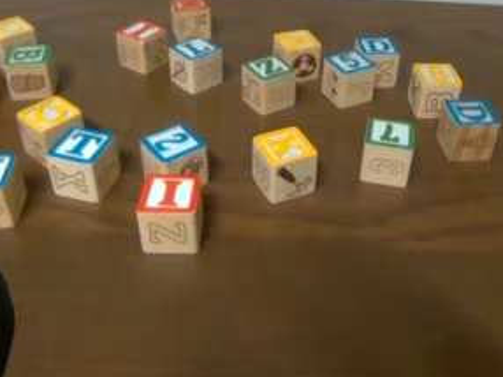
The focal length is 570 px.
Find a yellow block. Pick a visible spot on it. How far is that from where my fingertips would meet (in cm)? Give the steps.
Where the fingertips would meet: at (288, 315), depth ≈ 9.5 cm
Yellow block: at (285, 145), depth ≈ 33.7 cm
Forward = object depth - fingertip depth = 33.7 - 9.5 = 24.2 cm
Right of the fingertips ≈ -0.2 cm
Down from the fingertips ≈ -1.1 cm
Total distance = √(forward² + right² + down²) = √(24.2² + (-0.2)² + (-1.1)²) = 24.2 cm
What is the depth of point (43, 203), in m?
0.331
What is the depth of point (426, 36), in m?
0.534
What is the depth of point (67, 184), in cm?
32.9
